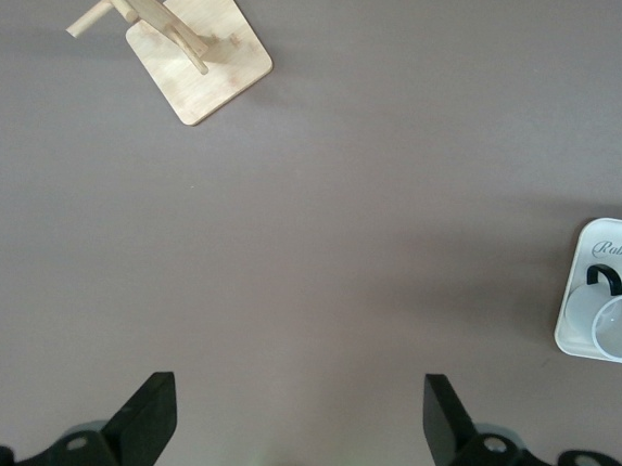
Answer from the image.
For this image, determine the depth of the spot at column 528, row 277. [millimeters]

642 millimetres

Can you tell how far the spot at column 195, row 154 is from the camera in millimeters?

650 millimetres

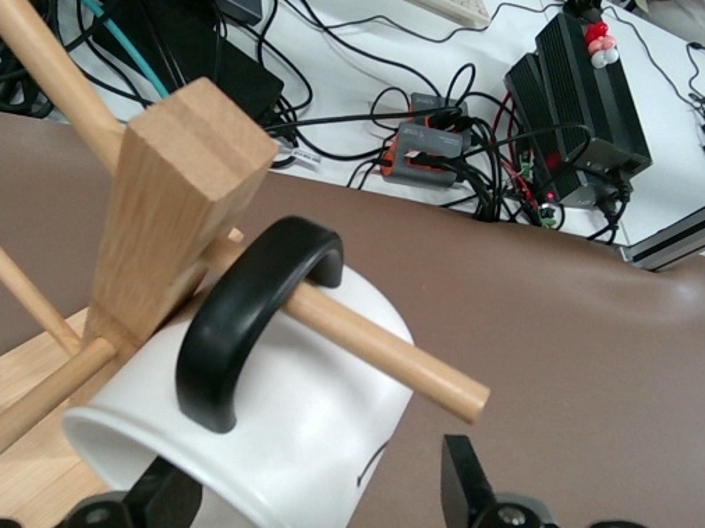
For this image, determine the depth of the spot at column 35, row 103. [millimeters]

475 millimetres

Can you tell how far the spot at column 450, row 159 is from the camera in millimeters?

656 millimetres

